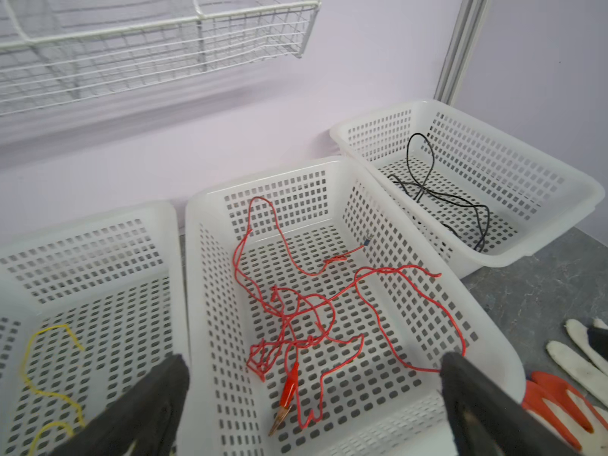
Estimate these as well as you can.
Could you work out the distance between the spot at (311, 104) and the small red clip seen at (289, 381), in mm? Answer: Straight-line distance, the spot at (311, 104) to the small red clip seen at (289, 381): 424 mm.
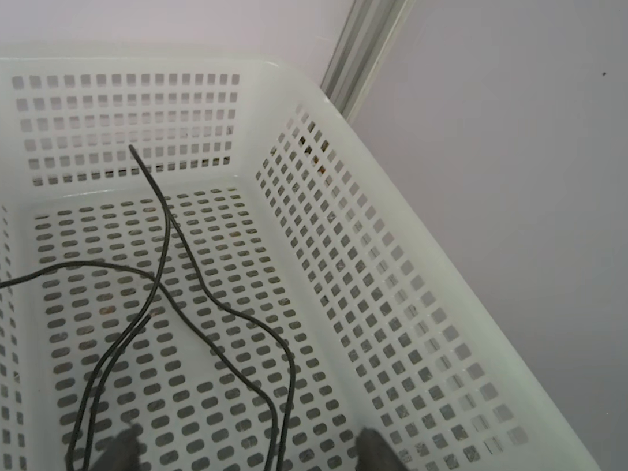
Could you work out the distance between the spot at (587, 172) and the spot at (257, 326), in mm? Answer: Straight-line distance, the spot at (587, 172) to the spot at (257, 326): 243 mm.
